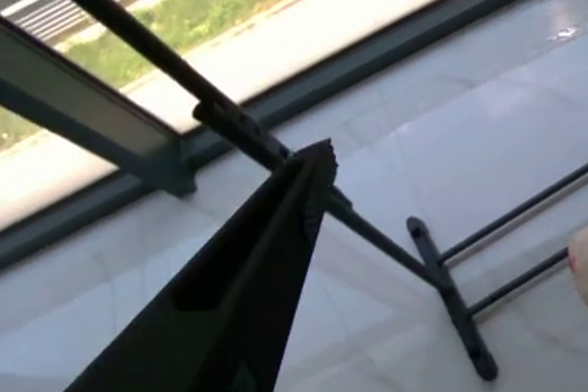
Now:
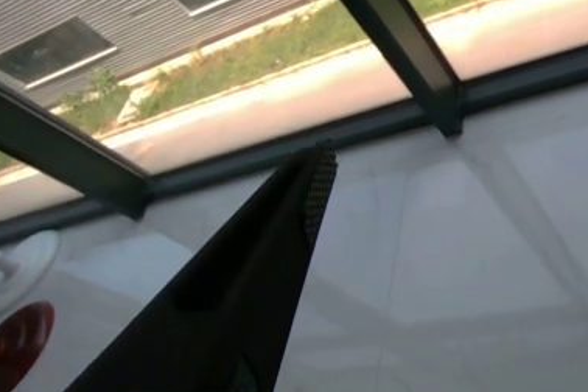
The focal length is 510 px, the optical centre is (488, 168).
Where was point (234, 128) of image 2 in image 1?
out of view
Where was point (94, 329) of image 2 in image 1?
out of view
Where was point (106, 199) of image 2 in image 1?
out of view
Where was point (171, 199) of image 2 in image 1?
out of view
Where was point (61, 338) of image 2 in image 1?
out of view
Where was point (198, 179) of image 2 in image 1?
out of view
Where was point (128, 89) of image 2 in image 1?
out of view
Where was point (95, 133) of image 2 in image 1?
out of view
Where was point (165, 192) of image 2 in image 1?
out of view
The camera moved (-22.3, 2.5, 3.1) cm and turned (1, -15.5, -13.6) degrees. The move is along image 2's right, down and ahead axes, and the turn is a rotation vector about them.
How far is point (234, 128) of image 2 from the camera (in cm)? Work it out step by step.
Same point in image 1: out of view, so can't triangulate
Estimated depth: about 145.9 cm
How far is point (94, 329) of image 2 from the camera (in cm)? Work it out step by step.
Same point in image 1: out of view, so can't triangulate
Estimated depth: about 134.3 cm
